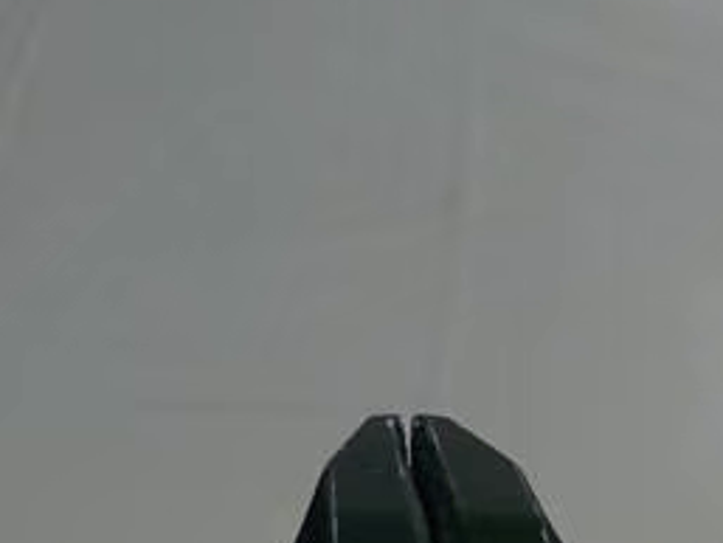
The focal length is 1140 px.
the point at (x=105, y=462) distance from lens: 46.8 centimeters
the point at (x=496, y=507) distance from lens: 8.7 centimeters
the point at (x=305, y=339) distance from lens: 51.4 centimeters
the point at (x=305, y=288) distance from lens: 53.5 centimeters
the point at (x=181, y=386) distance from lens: 49.6 centimeters
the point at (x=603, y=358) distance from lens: 50.7 centimeters
